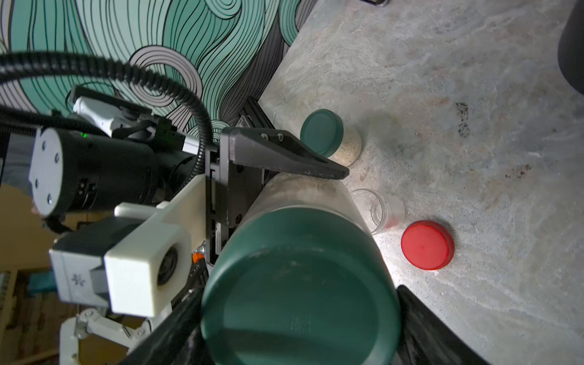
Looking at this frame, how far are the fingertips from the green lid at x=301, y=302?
roughly 0.030 m

